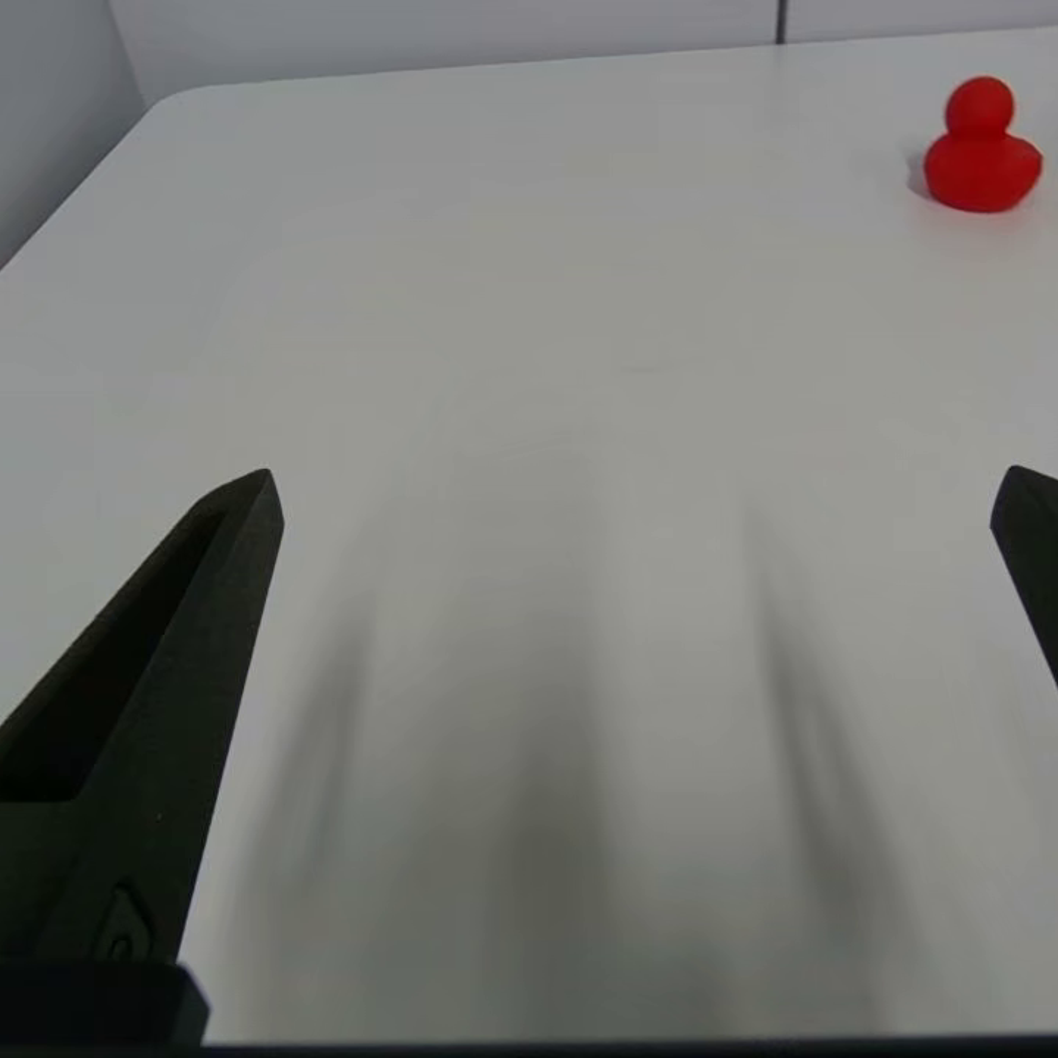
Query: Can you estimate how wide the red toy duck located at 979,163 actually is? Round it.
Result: The physical width of the red toy duck located at 979,163 comes out to 4 cm.
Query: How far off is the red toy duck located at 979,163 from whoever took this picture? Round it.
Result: Measured from the camera, the red toy duck located at 979,163 is 37 cm away.
